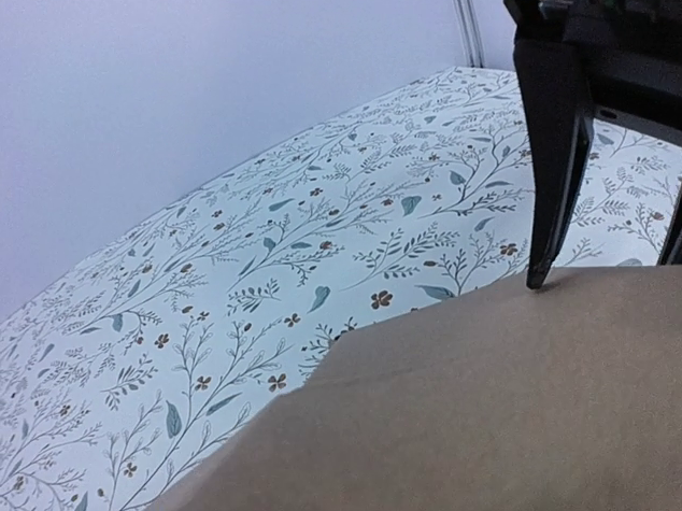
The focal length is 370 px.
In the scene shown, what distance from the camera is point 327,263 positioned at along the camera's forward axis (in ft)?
1.03

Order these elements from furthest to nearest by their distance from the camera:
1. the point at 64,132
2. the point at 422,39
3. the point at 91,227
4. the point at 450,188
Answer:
the point at 422,39 → the point at 91,227 → the point at 64,132 → the point at 450,188

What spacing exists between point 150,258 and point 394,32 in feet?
1.96

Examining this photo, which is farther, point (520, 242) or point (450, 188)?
point (450, 188)

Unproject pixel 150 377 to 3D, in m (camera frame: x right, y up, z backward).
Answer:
(-0.158, -0.102, -0.265)

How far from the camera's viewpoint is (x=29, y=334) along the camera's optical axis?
390 mm

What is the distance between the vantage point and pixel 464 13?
0.66m

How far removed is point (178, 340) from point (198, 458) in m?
0.12

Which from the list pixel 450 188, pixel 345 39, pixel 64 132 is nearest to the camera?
pixel 450 188

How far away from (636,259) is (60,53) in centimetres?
71.2

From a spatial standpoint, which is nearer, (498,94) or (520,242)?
(520,242)

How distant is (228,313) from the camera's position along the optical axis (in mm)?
299

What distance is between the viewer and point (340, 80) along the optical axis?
0.62 metres

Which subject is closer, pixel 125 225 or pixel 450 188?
pixel 450 188

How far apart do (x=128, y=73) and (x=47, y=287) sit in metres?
0.38

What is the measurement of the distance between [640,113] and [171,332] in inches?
13.98

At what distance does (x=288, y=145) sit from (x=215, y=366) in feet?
1.39

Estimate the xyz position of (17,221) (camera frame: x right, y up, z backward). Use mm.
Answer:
(-519, 53, -428)

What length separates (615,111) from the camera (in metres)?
0.10

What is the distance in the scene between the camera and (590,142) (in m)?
0.11

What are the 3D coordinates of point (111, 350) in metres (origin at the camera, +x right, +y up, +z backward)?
(-0.228, -0.095, -0.307)

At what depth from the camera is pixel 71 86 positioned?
0.40 m

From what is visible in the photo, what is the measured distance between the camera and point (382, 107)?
610mm
